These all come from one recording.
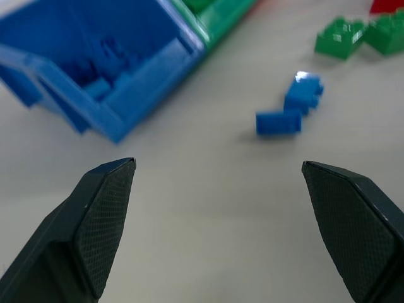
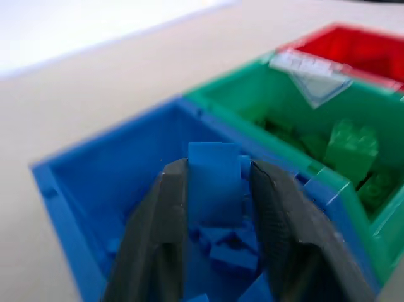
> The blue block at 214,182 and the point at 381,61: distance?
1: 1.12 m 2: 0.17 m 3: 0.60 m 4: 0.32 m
4
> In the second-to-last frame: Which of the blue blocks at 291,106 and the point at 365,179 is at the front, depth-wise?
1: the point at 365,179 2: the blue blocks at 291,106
1
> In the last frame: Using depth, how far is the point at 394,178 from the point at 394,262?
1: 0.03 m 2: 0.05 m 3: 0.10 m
3
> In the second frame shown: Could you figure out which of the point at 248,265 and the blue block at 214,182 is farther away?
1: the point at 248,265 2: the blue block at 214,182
1
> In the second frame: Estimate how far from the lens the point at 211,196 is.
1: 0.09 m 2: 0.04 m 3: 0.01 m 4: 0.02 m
1
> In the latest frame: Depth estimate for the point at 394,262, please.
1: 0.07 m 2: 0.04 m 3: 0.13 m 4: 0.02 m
3
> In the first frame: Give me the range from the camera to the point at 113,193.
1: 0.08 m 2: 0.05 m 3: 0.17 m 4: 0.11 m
1
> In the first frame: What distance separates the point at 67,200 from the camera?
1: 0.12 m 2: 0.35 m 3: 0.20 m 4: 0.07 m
4
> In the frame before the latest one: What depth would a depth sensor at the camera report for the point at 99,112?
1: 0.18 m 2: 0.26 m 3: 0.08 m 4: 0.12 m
1
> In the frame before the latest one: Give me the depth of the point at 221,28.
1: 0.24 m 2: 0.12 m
1
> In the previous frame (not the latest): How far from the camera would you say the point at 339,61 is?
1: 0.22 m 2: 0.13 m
1
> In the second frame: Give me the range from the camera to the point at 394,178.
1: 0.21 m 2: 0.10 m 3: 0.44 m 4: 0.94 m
1
